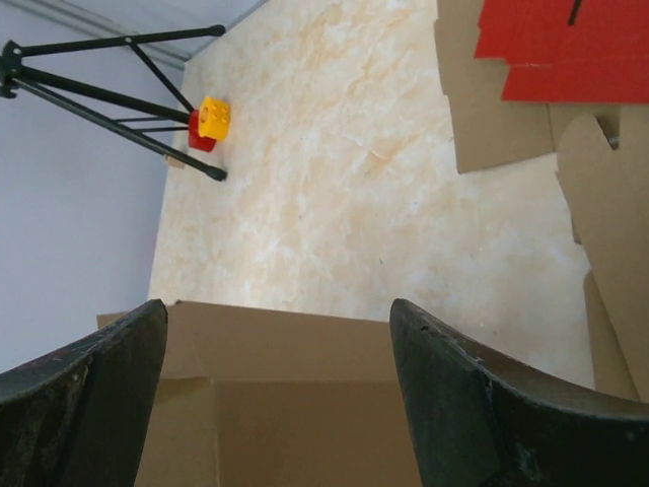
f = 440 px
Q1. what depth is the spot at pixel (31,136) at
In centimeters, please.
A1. 71.4 centimeters.

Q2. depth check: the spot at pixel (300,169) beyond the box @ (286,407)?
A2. Yes.

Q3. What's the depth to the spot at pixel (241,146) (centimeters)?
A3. 60.2 centimeters.

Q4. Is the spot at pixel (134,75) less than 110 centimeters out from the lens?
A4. Yes.

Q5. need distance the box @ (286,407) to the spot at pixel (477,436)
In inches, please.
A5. 4.3 inches.

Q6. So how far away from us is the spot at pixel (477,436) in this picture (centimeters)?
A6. 8.5 centimeters.

